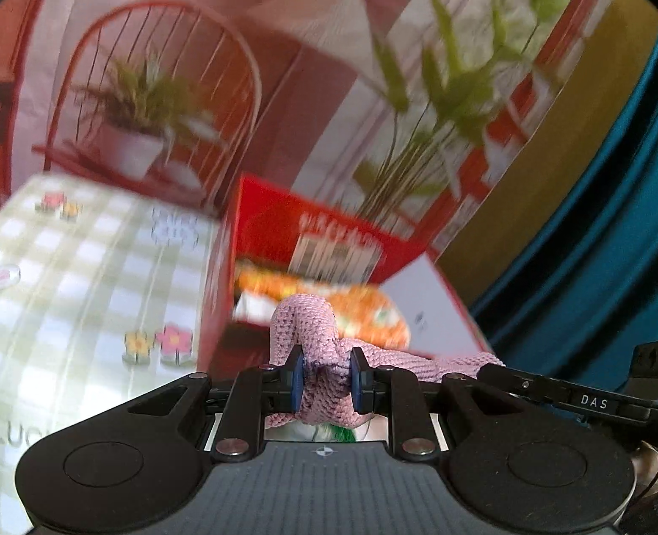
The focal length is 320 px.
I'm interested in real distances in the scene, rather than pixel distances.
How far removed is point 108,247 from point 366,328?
1.062 feet

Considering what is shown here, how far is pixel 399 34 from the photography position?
409 millimetres

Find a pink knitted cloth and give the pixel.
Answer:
(308, 331)

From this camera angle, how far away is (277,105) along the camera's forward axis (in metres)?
0.469

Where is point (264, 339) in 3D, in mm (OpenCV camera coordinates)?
(-43, 48, 203)

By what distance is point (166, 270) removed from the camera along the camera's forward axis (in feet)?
1.118

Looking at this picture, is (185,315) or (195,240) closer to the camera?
(185,315)

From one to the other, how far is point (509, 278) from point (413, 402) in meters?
0.847

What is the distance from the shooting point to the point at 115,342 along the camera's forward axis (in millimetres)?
239

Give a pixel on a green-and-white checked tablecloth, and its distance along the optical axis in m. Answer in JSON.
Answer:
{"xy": [77, 280], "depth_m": 0.255}

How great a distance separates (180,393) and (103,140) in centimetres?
58.6

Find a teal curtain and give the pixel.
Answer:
(606, 225)

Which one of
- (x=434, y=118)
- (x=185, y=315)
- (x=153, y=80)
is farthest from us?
(x=434, y=118)

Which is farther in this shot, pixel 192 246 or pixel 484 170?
pixel 484 170

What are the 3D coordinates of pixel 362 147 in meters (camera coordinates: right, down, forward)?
(0.061, -0.216, 0.534)

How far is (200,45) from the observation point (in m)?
0.382

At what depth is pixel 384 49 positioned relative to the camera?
16.77 inches

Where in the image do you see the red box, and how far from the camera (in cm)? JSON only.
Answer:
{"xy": [263, 233], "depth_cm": 40.0}

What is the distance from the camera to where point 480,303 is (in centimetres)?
83.7

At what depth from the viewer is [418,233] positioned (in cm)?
66.3

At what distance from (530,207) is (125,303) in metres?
0.847
